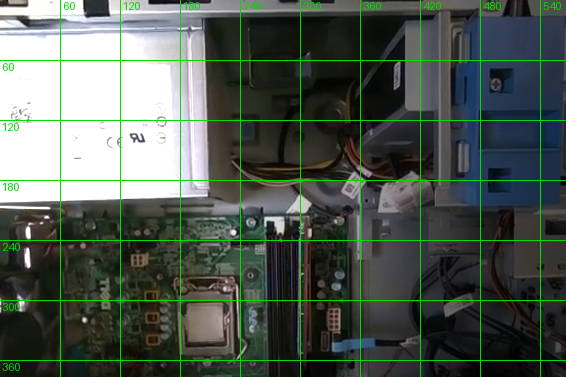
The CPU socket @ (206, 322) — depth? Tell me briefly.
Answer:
0.334 m or so.
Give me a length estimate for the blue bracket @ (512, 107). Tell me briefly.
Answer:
0.082 m or so.
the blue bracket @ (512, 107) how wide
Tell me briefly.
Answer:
0.045 m wide.
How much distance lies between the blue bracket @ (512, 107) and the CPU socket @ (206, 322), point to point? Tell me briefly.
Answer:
roughly 0.256 m
